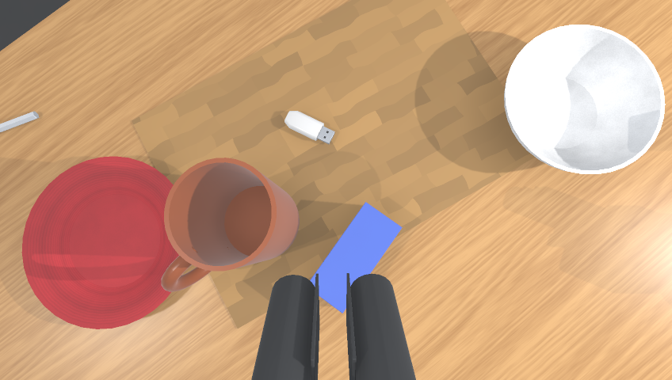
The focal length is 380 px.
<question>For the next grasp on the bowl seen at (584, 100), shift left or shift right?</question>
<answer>right</answer>
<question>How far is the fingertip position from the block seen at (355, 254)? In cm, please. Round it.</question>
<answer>19 cm</answer>
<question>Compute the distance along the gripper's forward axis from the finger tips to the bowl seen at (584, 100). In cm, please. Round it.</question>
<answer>25 cm</answer>
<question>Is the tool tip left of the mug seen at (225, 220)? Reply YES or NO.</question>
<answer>NO</answer>
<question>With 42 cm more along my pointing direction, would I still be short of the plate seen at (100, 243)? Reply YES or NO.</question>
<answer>NO</answer>
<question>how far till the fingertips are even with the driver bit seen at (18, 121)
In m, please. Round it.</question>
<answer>0.26 m</answer>
